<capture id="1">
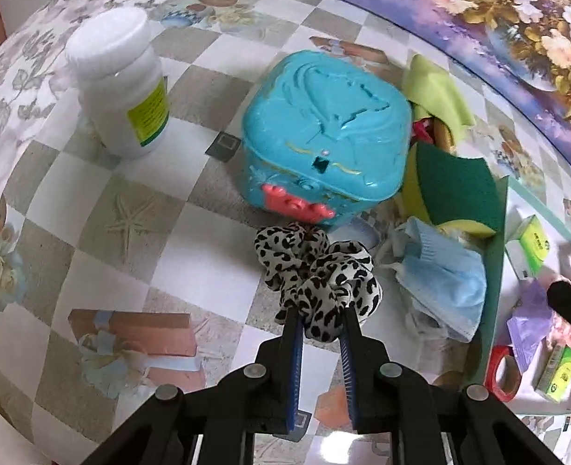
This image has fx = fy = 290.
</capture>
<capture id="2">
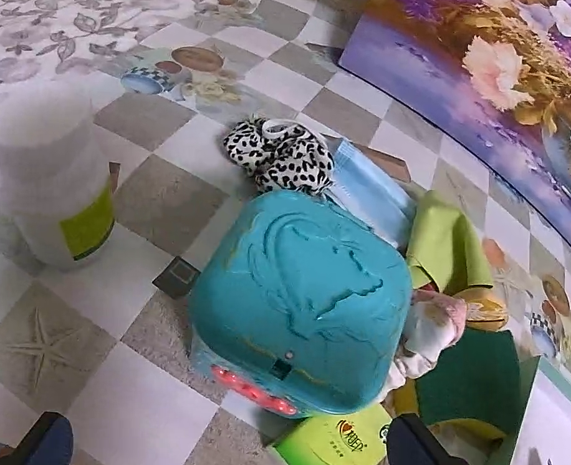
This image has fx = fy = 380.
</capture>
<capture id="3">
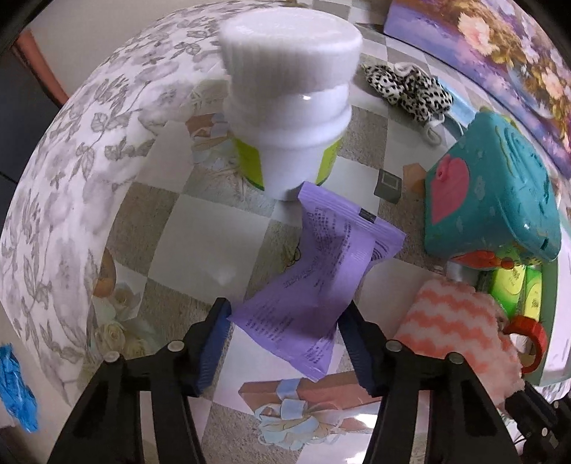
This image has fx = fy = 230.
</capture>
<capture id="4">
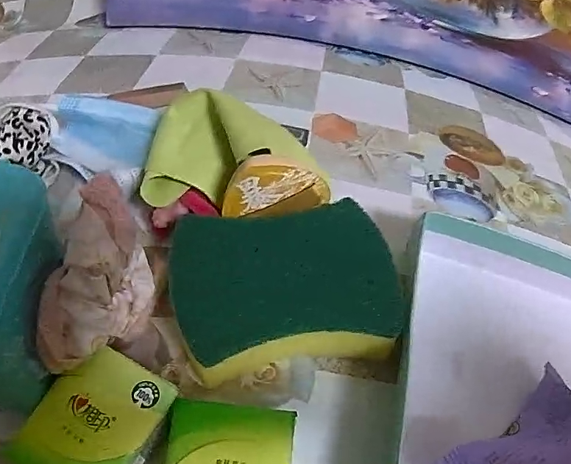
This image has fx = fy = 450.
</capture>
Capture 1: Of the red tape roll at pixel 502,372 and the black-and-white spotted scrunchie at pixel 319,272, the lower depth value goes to the black-and-white spotted scrunchie.
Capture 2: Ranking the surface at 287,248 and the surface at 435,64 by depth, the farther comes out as the surface at 435,64.
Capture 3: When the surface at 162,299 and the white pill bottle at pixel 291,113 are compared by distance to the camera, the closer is the white pill bottle at pixel 291,113.
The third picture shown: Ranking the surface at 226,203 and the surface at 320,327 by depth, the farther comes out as the surface at 226,203.
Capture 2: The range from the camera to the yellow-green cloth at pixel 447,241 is 26 cm.
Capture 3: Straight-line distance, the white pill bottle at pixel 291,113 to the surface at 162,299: 13 cm.
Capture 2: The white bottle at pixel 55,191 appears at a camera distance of 15 cm.
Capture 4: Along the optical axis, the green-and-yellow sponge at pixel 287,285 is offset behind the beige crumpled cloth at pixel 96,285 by 5 cm.
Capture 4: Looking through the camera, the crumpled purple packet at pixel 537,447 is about 14 cm away.
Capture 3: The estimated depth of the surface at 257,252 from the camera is 14 cm.
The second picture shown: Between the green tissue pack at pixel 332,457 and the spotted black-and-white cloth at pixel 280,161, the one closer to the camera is the green tissue pack.
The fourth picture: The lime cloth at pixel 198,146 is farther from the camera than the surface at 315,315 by 5 cm.
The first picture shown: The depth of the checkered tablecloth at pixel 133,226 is 18 cm.
